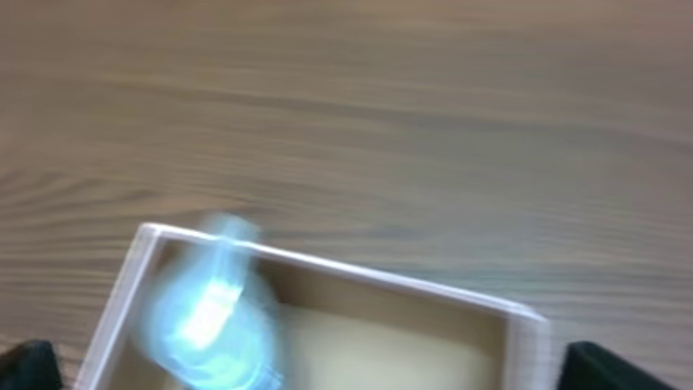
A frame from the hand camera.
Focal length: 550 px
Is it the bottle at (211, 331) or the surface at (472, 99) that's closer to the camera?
The bottle at (211, 331).
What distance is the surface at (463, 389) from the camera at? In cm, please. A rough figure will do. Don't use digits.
Thirty-four centimetres.
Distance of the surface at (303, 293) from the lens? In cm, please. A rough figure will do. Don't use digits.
Thirty-three centimetres.
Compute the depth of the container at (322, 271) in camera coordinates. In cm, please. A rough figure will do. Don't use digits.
Twenty-seven centimetres.
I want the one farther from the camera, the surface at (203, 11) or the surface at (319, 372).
The surface at (203, 11).
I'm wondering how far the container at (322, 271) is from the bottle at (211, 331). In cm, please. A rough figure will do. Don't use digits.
Nine centimetres.
